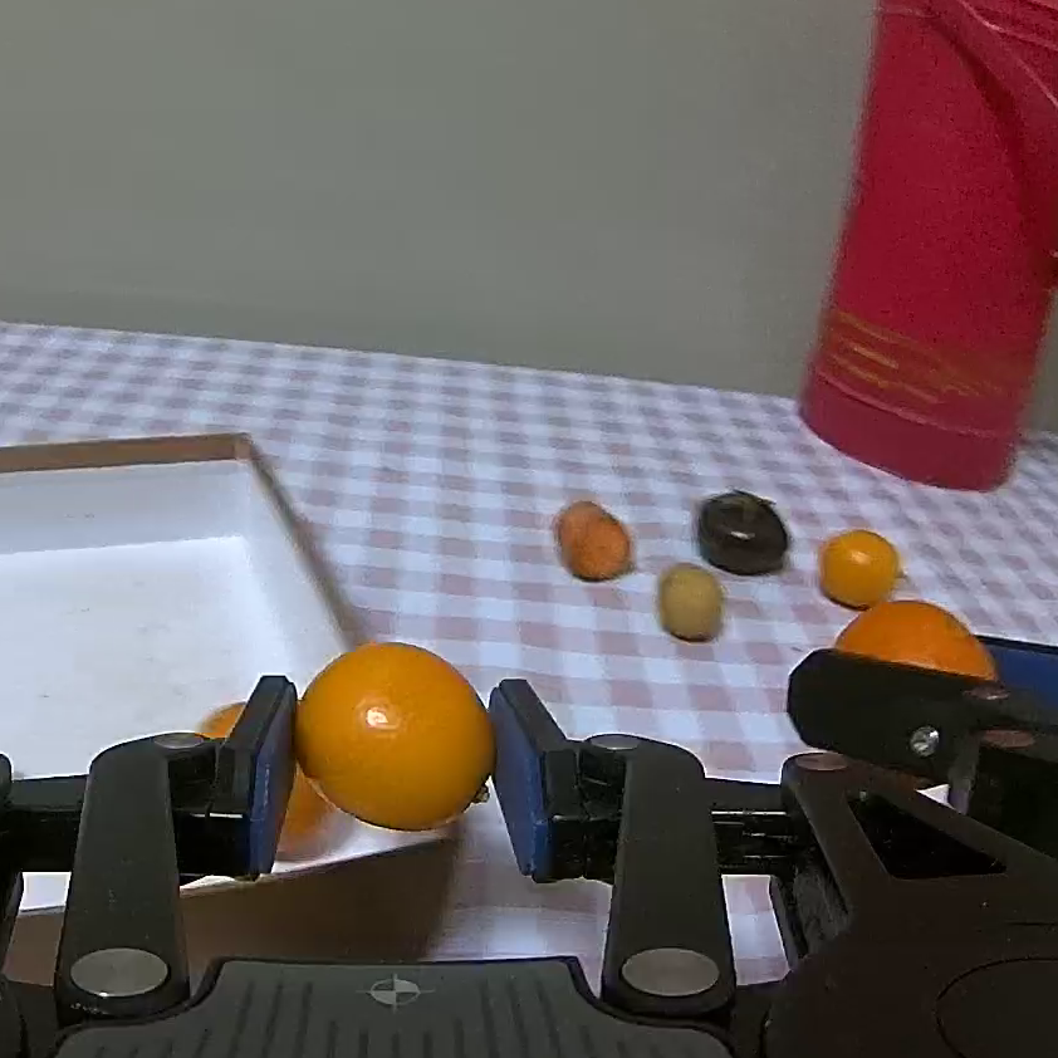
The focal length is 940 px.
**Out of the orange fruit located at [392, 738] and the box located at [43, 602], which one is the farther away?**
the box

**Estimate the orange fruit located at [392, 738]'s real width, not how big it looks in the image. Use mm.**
about 31 mm

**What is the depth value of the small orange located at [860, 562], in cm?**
about 35.5 cm

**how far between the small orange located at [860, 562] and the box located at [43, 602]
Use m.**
about 0.321 m

